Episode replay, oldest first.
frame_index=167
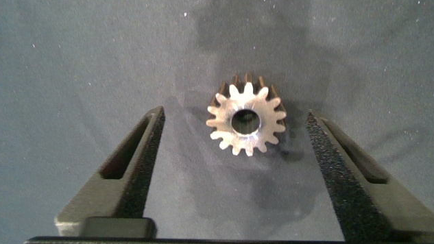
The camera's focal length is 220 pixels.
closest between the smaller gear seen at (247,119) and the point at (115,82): the smaller gear seen at (247,119)
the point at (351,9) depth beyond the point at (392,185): 4.0 centimeters
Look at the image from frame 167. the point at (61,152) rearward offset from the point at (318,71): 4.6 centimeters
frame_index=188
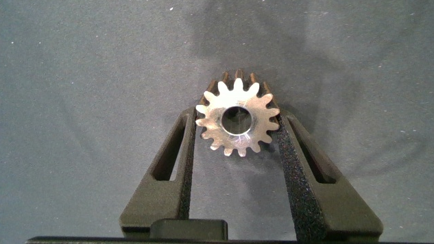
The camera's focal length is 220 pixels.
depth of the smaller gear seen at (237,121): 12.1 centimeters
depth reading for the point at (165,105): 14.2 centimeters
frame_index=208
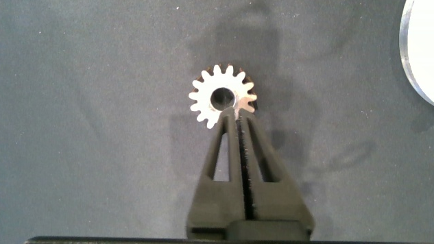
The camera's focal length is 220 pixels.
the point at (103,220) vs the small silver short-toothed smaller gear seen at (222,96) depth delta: 5.3 centimeters
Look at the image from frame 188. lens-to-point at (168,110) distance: 14.3 centimeters
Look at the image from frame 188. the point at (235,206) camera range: 16.8 centimeters
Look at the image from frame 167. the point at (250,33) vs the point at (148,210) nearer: the point at (250,33)
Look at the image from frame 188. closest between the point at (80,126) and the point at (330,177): the point at (330,177)
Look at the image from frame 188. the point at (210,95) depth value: 10.5 centimeters
